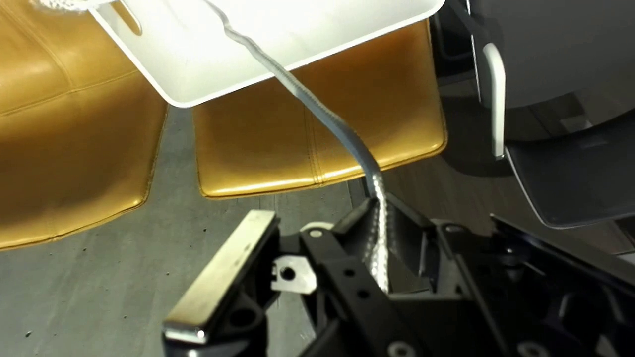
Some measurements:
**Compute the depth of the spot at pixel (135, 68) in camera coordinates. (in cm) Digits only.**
62.4

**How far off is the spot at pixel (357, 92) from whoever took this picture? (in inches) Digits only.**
21.0

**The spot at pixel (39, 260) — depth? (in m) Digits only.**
0.667

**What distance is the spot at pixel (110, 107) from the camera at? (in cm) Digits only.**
61.7

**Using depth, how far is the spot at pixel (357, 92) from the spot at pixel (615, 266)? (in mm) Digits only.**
460

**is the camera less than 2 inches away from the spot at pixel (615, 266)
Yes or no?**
no

